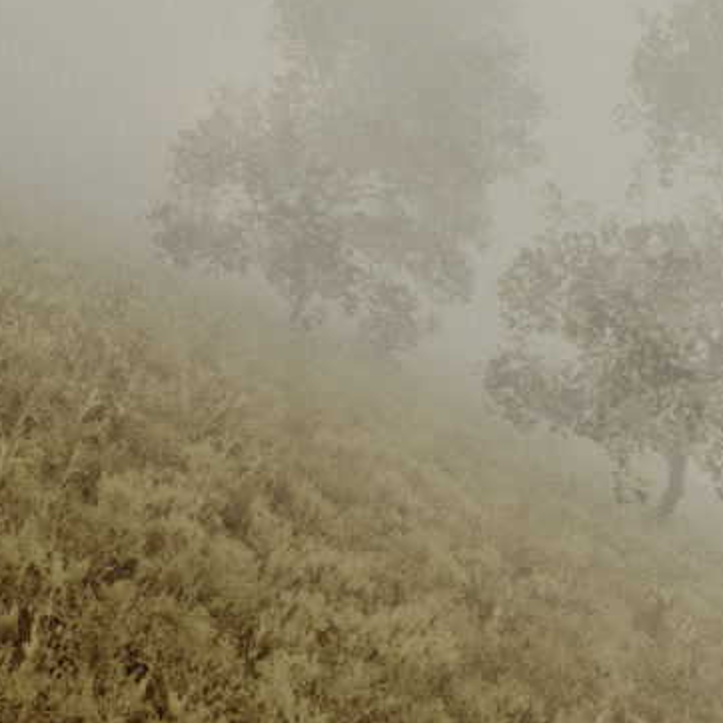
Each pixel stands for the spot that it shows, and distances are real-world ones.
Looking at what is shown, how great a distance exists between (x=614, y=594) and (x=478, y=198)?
1648cm

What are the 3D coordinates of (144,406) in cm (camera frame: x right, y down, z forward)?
(-271, 58, 855)

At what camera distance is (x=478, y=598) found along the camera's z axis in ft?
22.1

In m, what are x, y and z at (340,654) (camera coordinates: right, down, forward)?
(-0.13, 2.16, 4.78)

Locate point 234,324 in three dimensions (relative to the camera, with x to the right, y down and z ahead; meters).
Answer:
(-3.34, -1.00, 17.85)

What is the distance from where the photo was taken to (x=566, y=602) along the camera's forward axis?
740cm

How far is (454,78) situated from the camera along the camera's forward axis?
1859cm

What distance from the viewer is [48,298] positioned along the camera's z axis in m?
12.0

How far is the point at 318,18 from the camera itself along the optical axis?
64.5 ft

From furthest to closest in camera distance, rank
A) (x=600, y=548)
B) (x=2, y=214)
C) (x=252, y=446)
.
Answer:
1. (x=2, y=214)
2. (x=600, y=548)
3. (x=252, y=446)

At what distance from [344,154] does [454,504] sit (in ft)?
59.9

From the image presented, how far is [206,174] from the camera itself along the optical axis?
19.9 m

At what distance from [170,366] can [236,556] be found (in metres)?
6.00

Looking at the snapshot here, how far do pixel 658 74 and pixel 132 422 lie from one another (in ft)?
43.9

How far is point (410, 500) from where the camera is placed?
8.67 metres

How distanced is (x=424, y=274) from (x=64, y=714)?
1864 centimetres

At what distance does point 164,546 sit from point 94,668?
1.51m

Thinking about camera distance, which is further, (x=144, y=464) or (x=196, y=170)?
(x=196, y=170)

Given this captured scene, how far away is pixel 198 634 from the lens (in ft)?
12.9

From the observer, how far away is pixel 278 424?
977 cm

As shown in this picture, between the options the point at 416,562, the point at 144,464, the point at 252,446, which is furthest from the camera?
the point at 252,446

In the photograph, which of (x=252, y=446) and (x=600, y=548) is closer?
(x=252, y=446)

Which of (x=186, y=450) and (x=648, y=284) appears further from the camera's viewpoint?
(x=648, y=284)
